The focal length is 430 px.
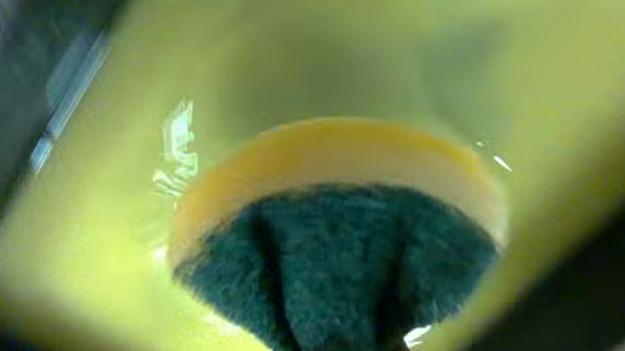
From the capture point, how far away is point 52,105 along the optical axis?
5.52 inches

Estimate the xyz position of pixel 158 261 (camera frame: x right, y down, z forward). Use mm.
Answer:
(-55, 31, 162)

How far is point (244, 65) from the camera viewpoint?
0.13 m

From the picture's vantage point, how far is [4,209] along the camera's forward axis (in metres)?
0.16

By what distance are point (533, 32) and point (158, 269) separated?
0.15m

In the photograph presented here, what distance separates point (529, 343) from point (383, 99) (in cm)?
10.5

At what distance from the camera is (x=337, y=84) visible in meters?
0.13

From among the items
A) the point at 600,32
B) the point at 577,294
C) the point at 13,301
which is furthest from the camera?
the point at 13,301

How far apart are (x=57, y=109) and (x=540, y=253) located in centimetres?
17.2

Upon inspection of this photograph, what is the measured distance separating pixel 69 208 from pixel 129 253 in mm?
25

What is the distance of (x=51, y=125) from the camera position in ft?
0.47

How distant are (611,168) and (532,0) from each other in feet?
0.21

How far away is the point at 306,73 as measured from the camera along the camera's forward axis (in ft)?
0.44

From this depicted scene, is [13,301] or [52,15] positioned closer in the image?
[52,15]

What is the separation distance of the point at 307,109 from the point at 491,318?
0.357ft

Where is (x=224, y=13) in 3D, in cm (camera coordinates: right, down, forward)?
(-2.6, -4.8, 12.8)

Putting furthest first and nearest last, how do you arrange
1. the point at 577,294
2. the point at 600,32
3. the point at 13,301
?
the point at 13,301 > the point at 577,294 > the point at 600,32

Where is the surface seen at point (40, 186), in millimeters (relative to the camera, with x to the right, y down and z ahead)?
(-91, 4, 152)

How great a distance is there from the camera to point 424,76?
0.13m

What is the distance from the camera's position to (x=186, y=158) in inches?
5.75

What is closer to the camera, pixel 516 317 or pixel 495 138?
pixel 495 138

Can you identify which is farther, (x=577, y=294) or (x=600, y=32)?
(x=577, y=294)

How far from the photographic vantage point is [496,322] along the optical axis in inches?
6.52
